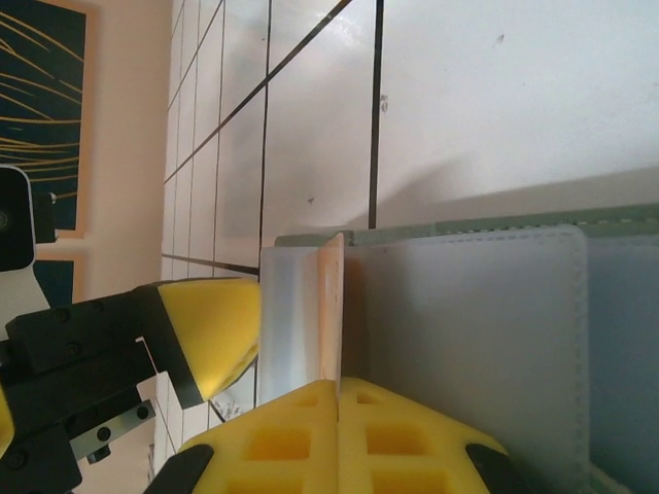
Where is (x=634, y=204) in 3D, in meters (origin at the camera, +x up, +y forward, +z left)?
(0.007, 0.062, -0.047)

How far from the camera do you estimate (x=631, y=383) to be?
6.1 centimetres

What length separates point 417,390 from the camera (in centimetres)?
8.9

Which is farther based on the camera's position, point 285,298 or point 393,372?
point 285,298

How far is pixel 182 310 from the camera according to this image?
7.09 inches

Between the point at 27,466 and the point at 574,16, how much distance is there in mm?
201

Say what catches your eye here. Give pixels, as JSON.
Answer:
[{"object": "holder", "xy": [463, 228]}]

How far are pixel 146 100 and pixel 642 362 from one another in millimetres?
671

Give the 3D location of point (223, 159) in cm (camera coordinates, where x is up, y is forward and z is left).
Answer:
(6.4, 28.3, 7.3)

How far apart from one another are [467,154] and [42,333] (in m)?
0.168

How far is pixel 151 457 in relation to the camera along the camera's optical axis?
0.598m

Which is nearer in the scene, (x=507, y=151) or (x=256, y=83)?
(x=507, y=151)

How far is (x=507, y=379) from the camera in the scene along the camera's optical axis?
6.9 cm

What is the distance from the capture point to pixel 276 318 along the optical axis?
15.4 centimetres

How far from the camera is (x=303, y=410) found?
0.075 metres

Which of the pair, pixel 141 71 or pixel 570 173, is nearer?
pixel 570 173

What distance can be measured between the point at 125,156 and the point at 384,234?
1.902 ft

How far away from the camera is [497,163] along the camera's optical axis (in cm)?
8.4
